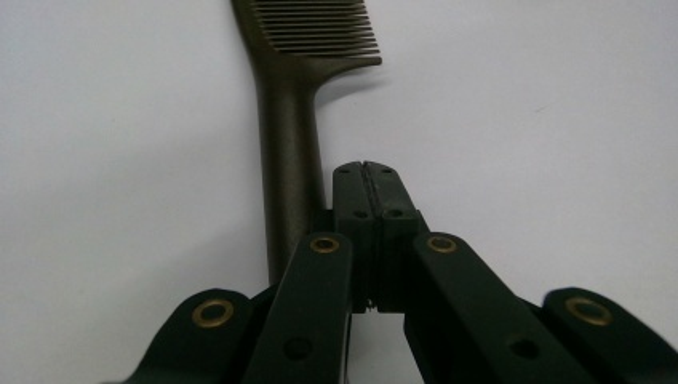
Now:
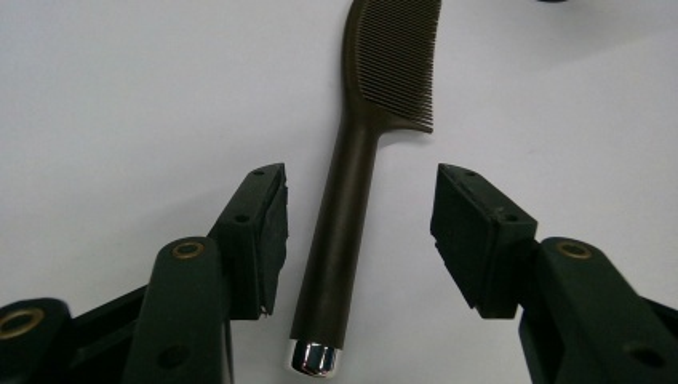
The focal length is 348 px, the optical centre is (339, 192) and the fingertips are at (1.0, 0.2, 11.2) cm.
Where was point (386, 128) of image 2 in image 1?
[318, 82]
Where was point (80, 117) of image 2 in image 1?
out of view
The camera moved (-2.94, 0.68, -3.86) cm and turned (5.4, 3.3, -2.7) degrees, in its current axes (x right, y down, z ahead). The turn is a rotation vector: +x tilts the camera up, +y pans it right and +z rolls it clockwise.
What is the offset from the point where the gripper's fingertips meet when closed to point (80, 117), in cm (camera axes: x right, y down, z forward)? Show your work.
Match in image 1: out of view, so can't triangulate
Depth: about 14.8 cm
Right of the camera = (x - centre x) * depth / focal length = (80 - 339) * 14.8 / 348 = -11.0 cm
Down from the camera = (y - centre y) * depth / focal length = (117 - 192) * 14.8 / 348 = -3.2 cm
Offset = (right, down, depth) - fingertips = (-11.0, -3.2, 14.8) - (1.0, 0.2, 11.2) = (-12.0, -3.4, 3.6) cm
Would closing now pinch that exact spot? no
